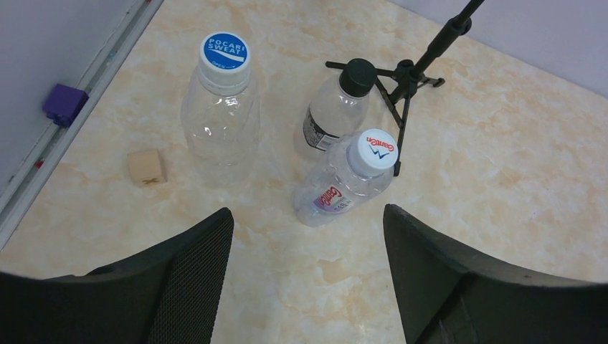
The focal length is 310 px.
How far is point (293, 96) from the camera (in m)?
0.427
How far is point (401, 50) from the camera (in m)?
0.503
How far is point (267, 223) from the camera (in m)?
0.363
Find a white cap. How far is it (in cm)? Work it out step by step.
Location: (224, 55)
Endpoints: (223, 31), (223, 94)
Apparent span = 94 − 31 = 63 px
Physical span ≈ 3.6 cm
Depth = focal length × physical span / apparent span = 310 × 3.6 / 63 = 17.7 cm
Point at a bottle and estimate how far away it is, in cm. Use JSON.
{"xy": [349, 177], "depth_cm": 23.0}
